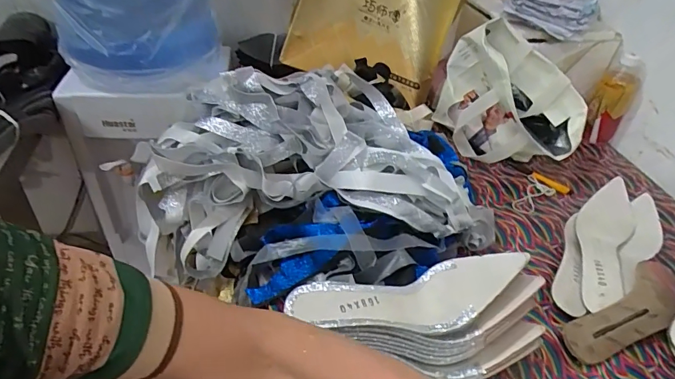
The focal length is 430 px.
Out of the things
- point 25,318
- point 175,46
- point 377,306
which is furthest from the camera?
point 175,46

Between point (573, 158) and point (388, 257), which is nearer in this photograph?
point (388, 257)

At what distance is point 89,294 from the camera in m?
0.25

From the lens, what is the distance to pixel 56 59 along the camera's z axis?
89.4 centimetres

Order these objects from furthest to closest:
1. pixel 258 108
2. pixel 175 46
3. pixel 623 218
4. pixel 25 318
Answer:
pixel 175 46, pixel 623 218, pixel 258 108, pixel 25 318

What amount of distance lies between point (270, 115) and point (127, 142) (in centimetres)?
36.7

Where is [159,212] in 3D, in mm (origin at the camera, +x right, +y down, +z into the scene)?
(-275, 36, 662)

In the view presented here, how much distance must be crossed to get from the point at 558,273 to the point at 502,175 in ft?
0.83

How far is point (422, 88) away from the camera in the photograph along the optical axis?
94.3cm

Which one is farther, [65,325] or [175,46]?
[175,46]

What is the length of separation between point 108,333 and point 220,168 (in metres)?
0.38

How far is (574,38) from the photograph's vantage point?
32.92 inches

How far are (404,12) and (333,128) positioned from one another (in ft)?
1.58

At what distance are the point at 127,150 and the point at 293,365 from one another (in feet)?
2.14

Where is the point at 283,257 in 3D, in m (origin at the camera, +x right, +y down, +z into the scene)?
(-0.069, 0.086, 0.549)

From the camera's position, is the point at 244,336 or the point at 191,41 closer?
the point at 244,336

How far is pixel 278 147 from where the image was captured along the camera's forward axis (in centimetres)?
62.4

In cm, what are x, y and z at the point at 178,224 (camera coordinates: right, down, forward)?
(-24.4, 5.4, 65.9)

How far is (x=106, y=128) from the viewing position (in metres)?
0.79

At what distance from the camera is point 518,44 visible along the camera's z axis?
790 mm

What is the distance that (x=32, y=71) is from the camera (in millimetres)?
882

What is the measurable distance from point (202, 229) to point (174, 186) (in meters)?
0.07

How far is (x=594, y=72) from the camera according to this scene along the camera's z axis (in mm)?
941
